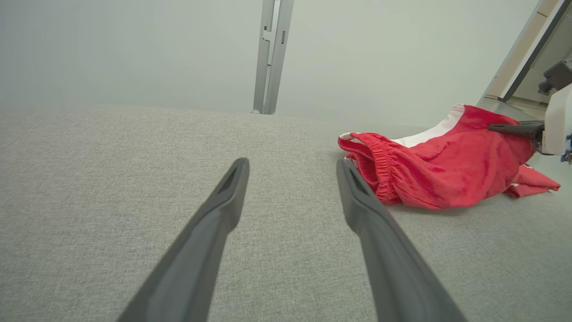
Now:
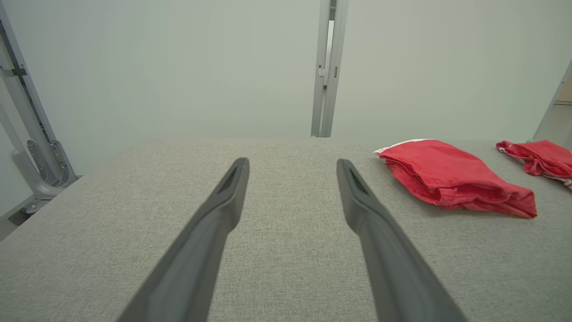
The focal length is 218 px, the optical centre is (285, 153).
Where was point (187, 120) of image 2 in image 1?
[94, 78]
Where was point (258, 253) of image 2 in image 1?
[125, 287]
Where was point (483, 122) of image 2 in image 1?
[422, 108]
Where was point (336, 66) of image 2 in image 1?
[284, 30]
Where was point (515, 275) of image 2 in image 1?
[447, 291]
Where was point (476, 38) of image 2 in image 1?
[428, 20]
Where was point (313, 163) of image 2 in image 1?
[238, 146]
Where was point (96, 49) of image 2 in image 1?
out of view
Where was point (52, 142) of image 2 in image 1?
out of view
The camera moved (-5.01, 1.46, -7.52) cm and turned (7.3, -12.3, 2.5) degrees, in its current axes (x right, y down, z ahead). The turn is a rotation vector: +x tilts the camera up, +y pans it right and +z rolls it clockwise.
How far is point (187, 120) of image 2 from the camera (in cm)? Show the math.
Match in image 1: (94, 78)
Lens distortion: too large to triangulate
Depth by eye ≈ 81.5 cm
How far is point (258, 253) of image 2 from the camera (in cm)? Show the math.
Match in image 1: (125, 287)
Lens distortion: too large to triangulate
Depth by eye ≈ 23.9 cm
